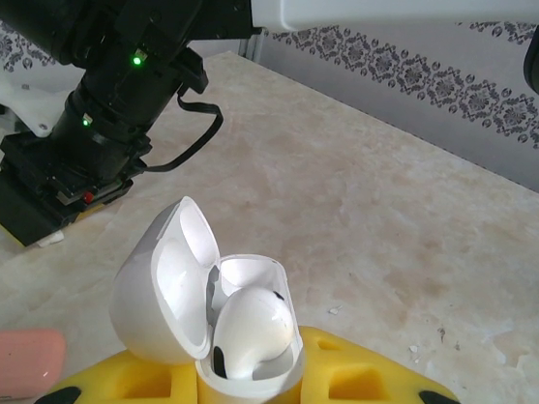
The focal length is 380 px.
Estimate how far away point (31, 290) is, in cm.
30.1
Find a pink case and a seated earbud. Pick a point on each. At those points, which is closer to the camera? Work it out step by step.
Pink case: at (9, 363), depth ~ 23.8 cm
Seated earbud: at (253, 328), depth ~ 7.0 cm
Depths: 7.0 < 23.8
Closer to the camera: seated earbud
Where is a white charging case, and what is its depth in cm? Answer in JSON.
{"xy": [197, 303], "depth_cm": 7.8}
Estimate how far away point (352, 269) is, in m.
0.384
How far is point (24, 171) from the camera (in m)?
0.258
